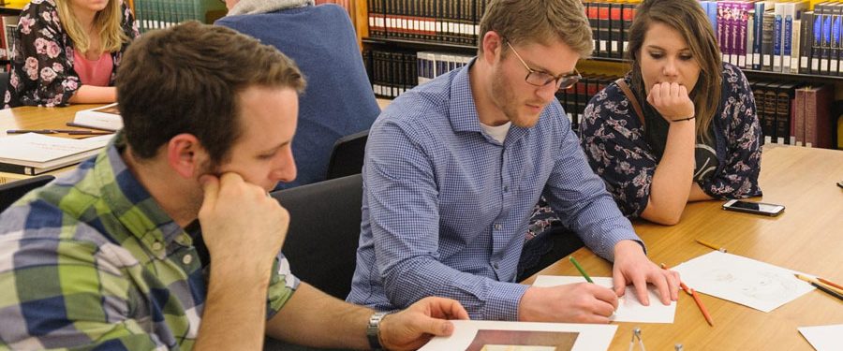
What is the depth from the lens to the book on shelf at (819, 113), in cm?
380.7
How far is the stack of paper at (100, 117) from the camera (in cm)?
300.2
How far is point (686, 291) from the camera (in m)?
1.677
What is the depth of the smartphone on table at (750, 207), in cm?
219.5
